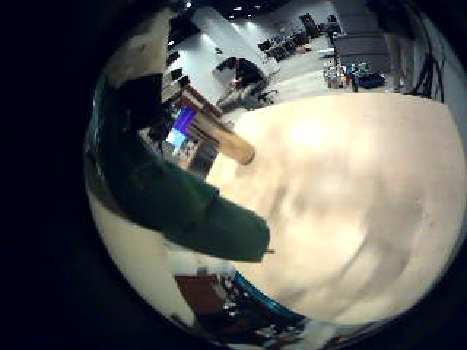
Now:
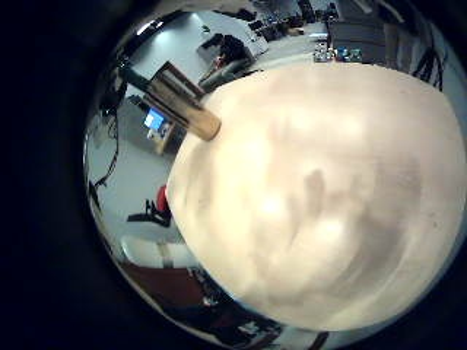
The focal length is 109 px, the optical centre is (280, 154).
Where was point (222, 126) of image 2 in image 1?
[257, 151]
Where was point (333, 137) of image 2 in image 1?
[350, 162]
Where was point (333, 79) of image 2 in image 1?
[347, 111]
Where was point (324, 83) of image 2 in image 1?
[340, 115]
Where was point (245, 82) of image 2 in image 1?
[271, 111]
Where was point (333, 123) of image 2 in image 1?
[349, 151]
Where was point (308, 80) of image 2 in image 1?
[327, 113]
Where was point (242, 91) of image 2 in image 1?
[271, 120]
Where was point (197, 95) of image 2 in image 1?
[216, 115]
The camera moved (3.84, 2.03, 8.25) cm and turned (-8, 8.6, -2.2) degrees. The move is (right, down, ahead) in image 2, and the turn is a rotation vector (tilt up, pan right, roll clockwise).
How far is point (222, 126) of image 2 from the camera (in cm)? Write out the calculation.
Match in image 1: (257, 151)
Lens distortion: too large to triangulate
Depth by eye ≈ 33.7 cm
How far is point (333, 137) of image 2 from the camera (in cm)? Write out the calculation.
Match in image 1: (350, 162)
Lens distortion: too large to triangulate
Depth by eye ≈ 18.4 cm
